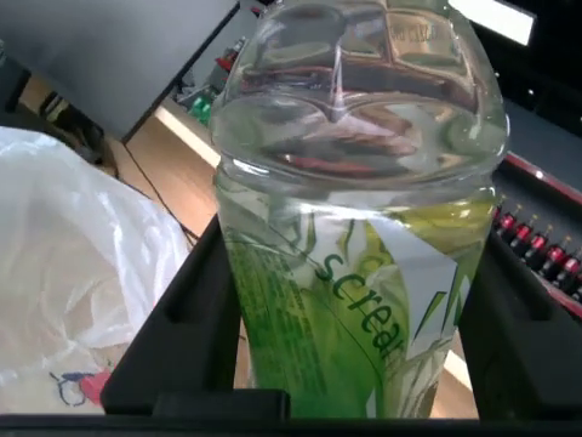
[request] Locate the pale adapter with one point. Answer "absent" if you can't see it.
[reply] absent
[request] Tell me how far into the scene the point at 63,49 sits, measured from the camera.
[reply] 0.66 m.
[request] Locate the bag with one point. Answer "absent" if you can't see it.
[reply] 27,279
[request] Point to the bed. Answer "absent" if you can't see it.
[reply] absent
